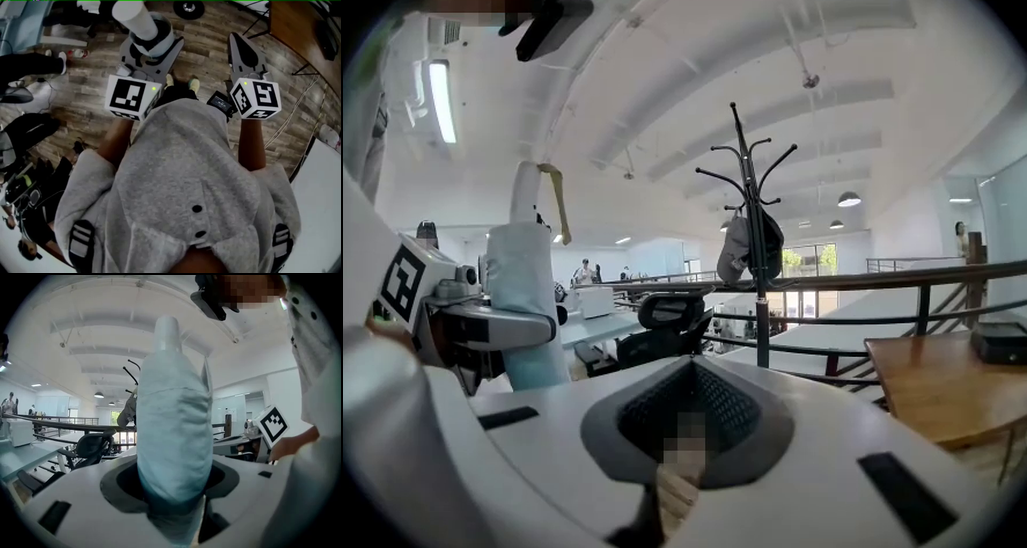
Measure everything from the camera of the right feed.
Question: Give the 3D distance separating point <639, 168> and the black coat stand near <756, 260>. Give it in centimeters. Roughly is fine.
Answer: 413 cm.

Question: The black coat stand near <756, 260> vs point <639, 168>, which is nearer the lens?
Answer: The black coat stand near <756, 260>.

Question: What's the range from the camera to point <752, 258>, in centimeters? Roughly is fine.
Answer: 64 cm.

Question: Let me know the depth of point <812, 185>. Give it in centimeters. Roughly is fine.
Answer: 394 cm.

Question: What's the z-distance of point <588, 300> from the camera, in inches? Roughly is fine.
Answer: 63 in.

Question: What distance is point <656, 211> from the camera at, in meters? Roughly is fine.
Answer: 5.08 m.

